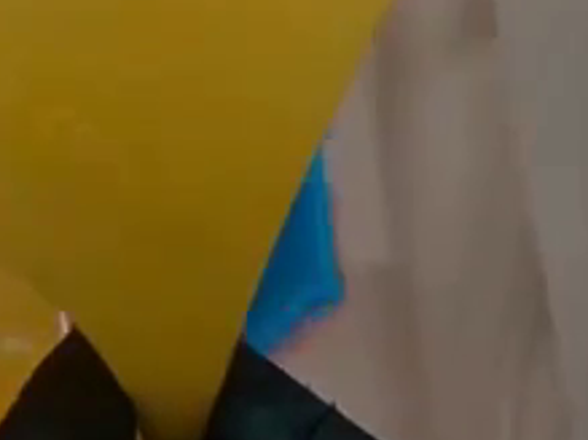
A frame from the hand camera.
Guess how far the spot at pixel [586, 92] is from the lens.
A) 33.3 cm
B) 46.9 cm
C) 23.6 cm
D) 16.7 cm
A
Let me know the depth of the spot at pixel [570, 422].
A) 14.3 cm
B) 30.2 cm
B
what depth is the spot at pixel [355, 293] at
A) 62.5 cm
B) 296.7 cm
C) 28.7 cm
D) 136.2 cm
C
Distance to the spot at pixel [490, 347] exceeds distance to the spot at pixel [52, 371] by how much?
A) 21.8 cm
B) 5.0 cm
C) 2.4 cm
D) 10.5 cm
A
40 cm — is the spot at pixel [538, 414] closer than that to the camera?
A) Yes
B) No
A
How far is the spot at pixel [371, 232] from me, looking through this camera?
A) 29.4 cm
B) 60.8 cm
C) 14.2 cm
A
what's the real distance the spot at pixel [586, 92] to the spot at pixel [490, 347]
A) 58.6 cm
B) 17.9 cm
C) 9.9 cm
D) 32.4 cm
C
